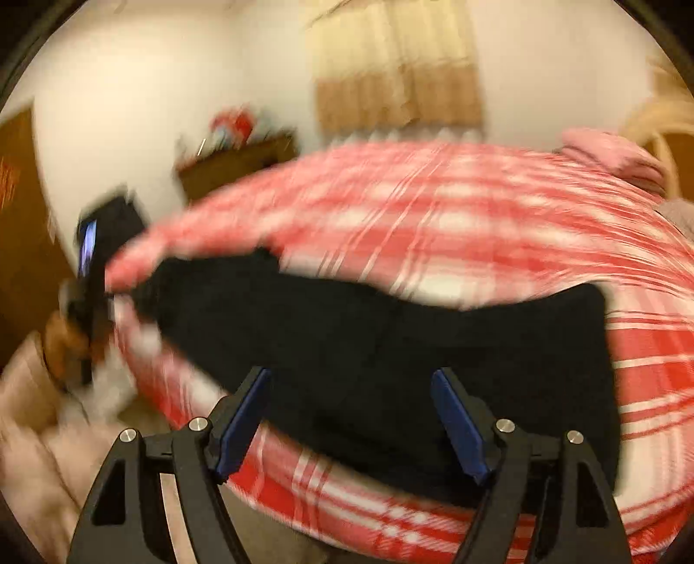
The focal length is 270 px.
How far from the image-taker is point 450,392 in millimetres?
94

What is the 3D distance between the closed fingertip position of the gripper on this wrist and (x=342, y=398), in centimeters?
5.5

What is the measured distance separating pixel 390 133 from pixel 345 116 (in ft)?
1.488

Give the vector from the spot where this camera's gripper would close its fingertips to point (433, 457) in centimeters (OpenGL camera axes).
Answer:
(4.5, -5.1, 0.5)

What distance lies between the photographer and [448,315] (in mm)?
204

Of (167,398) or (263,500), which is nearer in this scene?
(263,500)

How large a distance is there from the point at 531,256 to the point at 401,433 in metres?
0.256

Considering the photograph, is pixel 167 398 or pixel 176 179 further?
pixel 176 179

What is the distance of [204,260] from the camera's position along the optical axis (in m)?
0.375

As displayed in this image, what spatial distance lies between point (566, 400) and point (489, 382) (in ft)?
0.191

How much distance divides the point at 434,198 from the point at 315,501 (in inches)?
19.45

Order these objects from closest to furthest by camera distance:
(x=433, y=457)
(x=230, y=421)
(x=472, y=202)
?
(x=230, y=421)
(x=433, y=457)
(x=472, y=202)

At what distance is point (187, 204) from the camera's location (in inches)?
78.94

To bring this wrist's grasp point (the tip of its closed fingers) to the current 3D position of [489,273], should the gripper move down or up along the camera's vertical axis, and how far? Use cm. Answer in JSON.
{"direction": "up", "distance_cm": 6.3}

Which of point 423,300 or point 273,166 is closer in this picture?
point 423,300

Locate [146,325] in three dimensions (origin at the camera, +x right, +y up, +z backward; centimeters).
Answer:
(-31.5, -4.2, -32.4)

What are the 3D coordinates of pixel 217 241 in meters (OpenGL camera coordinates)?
(-0.267, 0.114, -0.481)

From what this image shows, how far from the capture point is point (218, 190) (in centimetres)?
178.1

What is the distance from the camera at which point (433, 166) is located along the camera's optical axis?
68.6 cm

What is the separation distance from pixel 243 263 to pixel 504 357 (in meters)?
0.317

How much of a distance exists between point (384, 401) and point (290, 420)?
7.0cm

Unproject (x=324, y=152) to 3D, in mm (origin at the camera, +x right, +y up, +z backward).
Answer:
(-145, 830, -1357)

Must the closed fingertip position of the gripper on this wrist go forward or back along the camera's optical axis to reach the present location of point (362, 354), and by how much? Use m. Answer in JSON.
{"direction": "forward", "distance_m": 0.068}

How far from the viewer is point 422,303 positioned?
231 mm

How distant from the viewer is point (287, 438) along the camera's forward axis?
170 millimetres

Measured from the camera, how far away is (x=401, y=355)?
0.611 ft

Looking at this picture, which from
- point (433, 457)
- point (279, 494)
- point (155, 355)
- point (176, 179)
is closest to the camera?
point (433, 457)
